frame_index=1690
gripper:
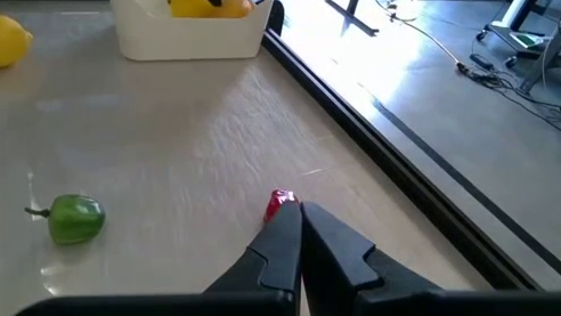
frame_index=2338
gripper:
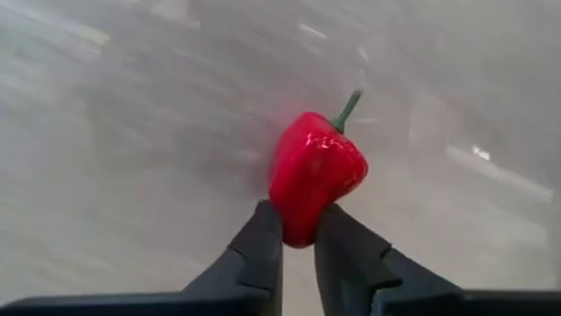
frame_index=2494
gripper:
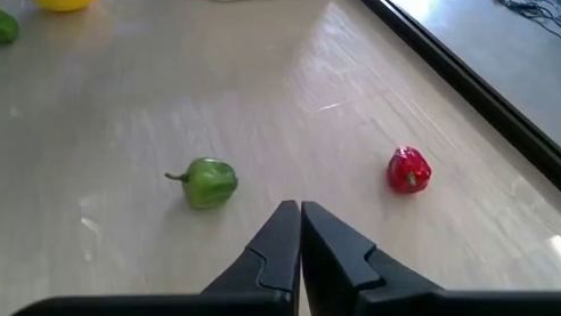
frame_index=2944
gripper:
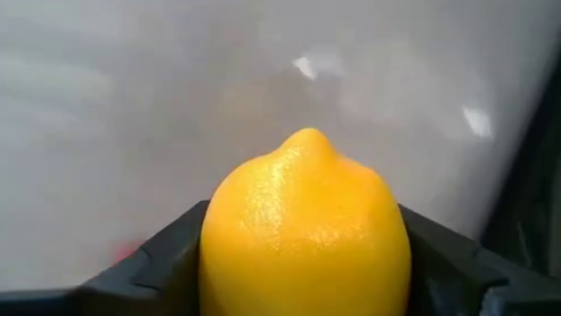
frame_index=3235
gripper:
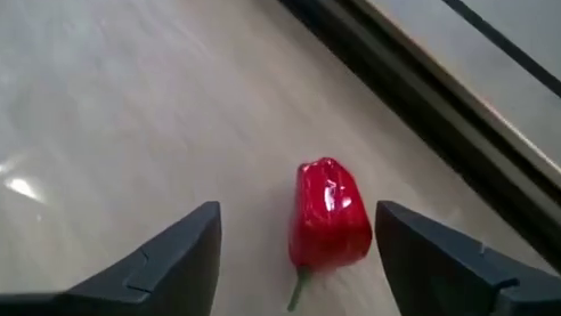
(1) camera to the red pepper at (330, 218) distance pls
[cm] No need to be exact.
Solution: 11 cm.
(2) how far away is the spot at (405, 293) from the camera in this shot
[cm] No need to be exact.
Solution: 9 cm.
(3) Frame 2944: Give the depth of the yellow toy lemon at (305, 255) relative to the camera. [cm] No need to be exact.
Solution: 7 cm.
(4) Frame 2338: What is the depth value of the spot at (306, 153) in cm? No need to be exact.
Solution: 10 cm.
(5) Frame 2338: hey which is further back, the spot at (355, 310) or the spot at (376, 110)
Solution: The spot at (376, 110).
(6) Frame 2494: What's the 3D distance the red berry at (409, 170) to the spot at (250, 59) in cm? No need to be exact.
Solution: 18 cm.
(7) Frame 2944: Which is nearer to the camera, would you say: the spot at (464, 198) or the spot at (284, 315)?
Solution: The spot at (284, 315).
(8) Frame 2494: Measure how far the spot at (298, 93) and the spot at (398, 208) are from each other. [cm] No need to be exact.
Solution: 13 cm.
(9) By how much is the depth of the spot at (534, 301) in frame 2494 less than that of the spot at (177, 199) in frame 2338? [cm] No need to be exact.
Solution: 8 cm.
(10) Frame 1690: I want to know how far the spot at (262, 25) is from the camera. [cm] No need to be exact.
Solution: 48 cm.
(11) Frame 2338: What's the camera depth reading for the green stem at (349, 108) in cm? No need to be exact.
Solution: 11 cm.
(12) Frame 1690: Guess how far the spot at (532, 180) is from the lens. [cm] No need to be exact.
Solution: 192 cm.
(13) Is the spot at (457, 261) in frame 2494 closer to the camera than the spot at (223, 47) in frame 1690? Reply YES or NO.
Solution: YES.
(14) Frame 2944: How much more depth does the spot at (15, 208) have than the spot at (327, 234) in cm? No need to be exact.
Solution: 8 cm.
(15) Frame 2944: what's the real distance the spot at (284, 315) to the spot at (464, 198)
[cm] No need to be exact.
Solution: 15 cm.
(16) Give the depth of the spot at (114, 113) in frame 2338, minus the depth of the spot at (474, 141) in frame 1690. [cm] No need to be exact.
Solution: -200 cm.
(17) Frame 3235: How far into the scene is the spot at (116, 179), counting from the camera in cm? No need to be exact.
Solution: 13 cm.
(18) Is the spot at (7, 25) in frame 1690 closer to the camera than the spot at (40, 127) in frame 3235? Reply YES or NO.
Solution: NO.
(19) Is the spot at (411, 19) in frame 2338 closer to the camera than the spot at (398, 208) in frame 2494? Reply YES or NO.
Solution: YES.
